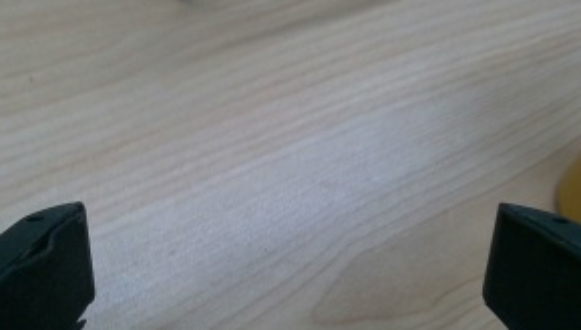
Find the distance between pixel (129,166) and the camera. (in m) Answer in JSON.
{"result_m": 0.140}
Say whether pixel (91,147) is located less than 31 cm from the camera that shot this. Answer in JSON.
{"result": true}
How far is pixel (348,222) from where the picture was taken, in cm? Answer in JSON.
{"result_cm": 13.9}
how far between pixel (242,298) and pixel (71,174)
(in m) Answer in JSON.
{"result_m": 0.069}
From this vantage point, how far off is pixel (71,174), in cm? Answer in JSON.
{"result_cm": 13.6}
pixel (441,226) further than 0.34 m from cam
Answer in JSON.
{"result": false}
